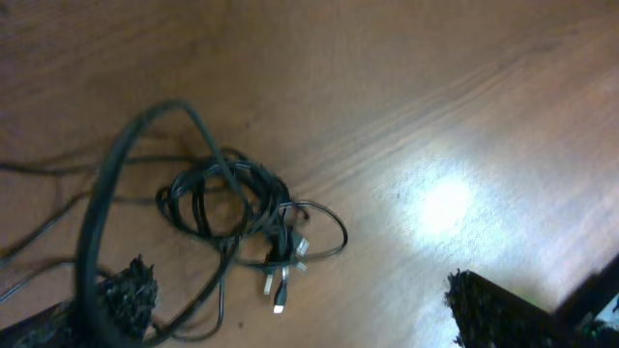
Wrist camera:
How far off is pixel (124, 154) from whoever took this picture?
230 mm.
Estimate how far pixel (320, 48) lies from pixel (72, 48) in the physical scene.
188 mm.
Depth comparison between pixel (561, 197) and pixel (121, 157): which is farther?
Pixel (561, 197).
Need depth of pixel (72, 48) from the camera.
218 mm.
Say which is more distant from the camera: pixel (320, 48) or pixel (133, 171).
Pixel (320, 48).
